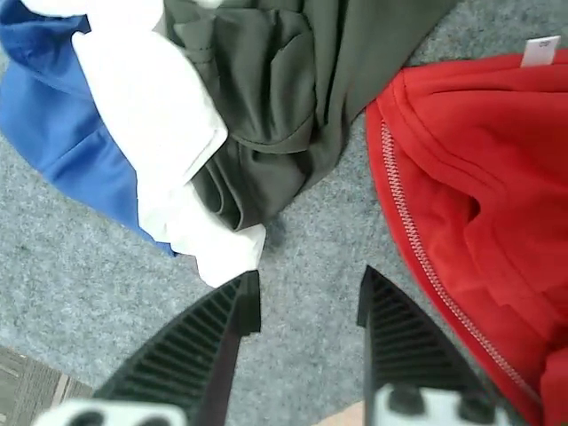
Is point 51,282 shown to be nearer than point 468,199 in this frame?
No

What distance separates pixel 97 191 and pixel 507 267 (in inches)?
9.83

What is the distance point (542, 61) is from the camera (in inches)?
8.19

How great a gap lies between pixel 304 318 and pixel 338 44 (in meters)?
0.17

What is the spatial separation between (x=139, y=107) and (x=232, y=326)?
5.69 inches

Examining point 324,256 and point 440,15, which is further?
point 324,256

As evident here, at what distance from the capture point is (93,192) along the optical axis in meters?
0.26

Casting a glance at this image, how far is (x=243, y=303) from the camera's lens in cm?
11.8

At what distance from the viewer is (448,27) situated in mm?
229

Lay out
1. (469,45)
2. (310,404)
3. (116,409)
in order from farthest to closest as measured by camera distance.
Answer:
(310,404) → (469,45) → (116,409)

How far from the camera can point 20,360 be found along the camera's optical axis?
3.580ft

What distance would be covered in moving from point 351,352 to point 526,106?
0.17 m

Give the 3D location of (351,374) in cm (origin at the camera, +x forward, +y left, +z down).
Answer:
(26.1, -4.4, 10.5)

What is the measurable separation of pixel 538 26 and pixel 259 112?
0.16m

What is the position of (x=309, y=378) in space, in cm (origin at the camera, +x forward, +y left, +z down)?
(26.6, -1.8, 10.9)

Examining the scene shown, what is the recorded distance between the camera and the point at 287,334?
0.27 metres

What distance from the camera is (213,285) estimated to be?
0.23 m

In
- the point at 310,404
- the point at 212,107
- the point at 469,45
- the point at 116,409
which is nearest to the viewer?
the point at 116,409

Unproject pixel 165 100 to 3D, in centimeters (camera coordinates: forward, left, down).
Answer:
(20.1, 5.9, -5.7)

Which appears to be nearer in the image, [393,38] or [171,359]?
[171,359]

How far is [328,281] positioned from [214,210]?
0.09 meters

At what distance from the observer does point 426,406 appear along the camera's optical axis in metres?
0.07

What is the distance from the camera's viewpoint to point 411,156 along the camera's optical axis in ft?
0.74
